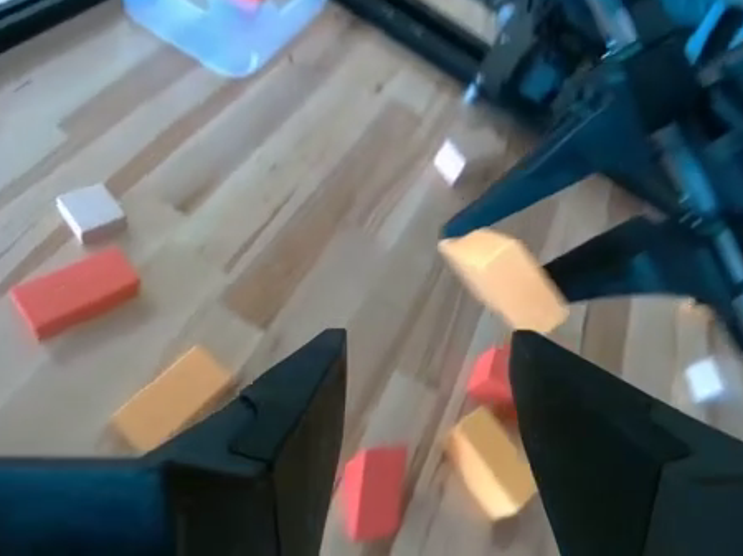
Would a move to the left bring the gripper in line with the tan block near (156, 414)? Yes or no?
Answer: yes
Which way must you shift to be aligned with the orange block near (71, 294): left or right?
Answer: left
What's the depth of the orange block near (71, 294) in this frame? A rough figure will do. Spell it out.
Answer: thirty centimetres
